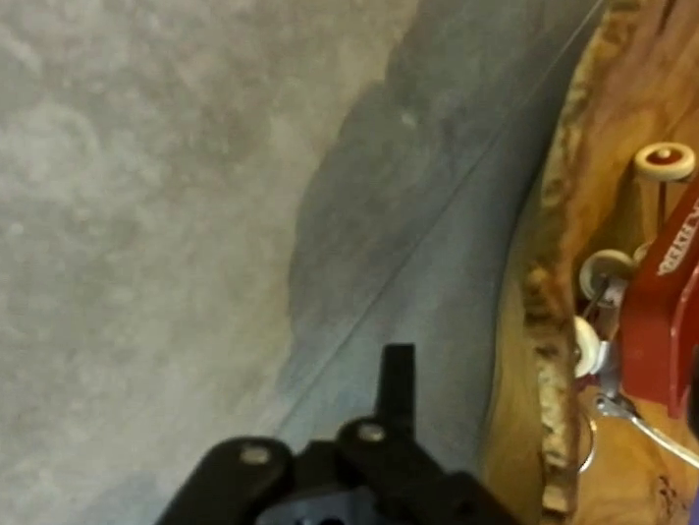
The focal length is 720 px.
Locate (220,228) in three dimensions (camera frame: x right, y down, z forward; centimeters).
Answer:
(-2.2, -0.6, 13.0)

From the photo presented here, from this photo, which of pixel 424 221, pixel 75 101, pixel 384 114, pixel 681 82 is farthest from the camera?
pixel 681 82

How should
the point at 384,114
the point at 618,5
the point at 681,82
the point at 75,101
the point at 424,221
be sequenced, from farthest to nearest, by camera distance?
1. the point at 681,82
2. the point at 424,221
3. the point at 384,114
4. the point at 618,5
5. the point at 75,101

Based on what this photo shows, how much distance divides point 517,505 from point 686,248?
3.85 inches

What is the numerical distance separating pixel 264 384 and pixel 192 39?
2.64 inches

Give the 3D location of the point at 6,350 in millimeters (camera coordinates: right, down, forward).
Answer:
(-47, 12, 105)

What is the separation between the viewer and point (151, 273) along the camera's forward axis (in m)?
0.121

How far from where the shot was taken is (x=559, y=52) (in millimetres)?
219

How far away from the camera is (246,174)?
0.132m

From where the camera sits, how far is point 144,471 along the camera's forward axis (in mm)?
129

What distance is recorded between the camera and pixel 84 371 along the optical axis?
0.378ft

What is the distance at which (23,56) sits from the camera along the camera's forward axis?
99 mm

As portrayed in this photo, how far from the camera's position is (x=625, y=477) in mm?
263

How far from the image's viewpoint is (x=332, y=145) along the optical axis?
5.82 inches

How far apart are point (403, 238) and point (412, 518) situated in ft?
0.296

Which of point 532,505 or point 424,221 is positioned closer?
point 532,505

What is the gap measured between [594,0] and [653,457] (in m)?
0.169

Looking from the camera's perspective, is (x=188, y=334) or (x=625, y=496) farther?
(x=625, y=496)

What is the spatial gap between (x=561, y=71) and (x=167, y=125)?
0.476 ft

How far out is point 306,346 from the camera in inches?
6.12

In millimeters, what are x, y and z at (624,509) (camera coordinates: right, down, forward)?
(107, 96, 268)

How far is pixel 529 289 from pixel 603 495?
0.173 meters

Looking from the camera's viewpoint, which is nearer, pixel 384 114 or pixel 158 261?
pixel 158 261
